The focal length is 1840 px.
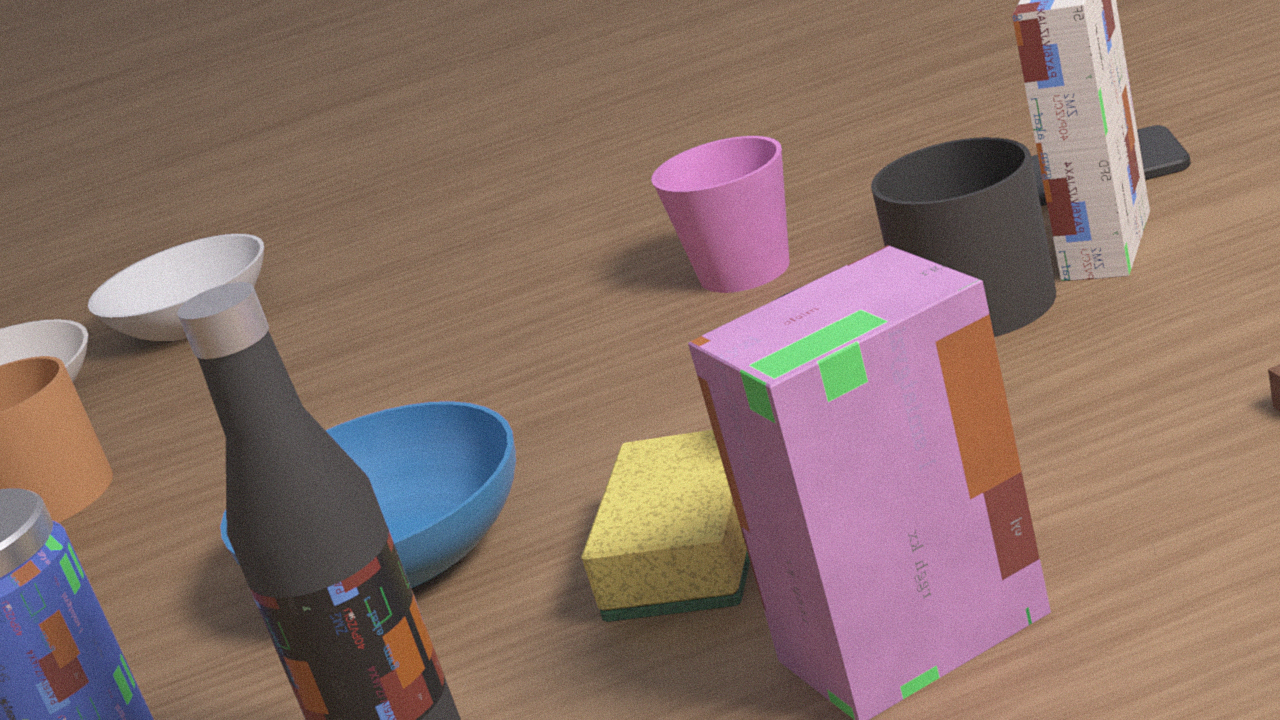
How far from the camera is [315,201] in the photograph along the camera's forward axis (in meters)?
1.558

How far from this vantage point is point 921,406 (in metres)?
0.711

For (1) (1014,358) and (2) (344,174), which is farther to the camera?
(2) (344,174)

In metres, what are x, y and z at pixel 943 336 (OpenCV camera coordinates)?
(0.116, -0.009, 0.707)

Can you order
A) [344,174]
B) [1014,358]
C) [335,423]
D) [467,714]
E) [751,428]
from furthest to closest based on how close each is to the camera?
[344,174]
[335,423]
[1014,358]
[467,714]
[751,428]

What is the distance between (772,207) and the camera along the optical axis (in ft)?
3.729

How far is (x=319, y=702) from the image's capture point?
0.745 meters

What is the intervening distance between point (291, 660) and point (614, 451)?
1.002 feet

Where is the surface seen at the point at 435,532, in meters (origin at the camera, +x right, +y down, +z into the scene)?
(-0.098, 0.083, 0.887)

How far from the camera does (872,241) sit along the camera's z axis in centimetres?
117.0

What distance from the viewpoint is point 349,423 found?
101.6 cm

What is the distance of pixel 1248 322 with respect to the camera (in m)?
0.949

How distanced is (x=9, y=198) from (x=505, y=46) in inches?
20.34

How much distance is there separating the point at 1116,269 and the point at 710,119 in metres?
0.509

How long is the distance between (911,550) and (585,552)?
17.6cm

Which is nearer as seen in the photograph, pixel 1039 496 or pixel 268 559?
pixel 268 559

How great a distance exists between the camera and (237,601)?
97.2 centimetres
